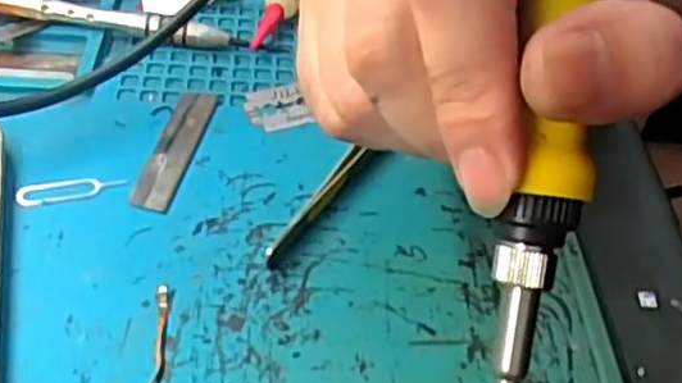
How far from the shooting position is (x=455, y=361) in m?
0.22

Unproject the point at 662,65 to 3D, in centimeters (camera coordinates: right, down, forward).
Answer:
(6.0, -2.4, 15.2)

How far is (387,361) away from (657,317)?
0.08m

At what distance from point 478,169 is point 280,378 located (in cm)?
8.2

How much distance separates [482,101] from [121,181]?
13.4 cm

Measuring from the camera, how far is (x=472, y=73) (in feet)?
0.51

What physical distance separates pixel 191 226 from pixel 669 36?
14.4 centimetres

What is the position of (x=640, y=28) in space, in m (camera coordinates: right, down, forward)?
(0.056, -0.030, 0.151)

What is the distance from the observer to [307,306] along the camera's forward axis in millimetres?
225

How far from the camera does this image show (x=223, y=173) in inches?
10.06

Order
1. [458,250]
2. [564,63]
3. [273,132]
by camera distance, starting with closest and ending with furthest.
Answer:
[564,63] < [458,250] < [273,132]

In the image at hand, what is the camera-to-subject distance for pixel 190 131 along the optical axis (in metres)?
0.27

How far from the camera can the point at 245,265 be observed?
0.762 feet

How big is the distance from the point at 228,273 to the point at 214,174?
39mm

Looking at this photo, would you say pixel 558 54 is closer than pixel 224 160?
Yes

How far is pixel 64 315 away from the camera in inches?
8.44

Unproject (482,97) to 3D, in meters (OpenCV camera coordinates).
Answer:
(0.027, -0.018, 0.157)

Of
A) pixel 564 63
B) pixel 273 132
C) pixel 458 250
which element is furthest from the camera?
pixel 273 132

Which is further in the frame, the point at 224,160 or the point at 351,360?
the point at 224,160

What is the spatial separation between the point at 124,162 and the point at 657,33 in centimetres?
16.7

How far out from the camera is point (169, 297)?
221 millimetres

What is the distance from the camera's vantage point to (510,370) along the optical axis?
0.568ft

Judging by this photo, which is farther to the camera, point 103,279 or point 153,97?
point 153,97
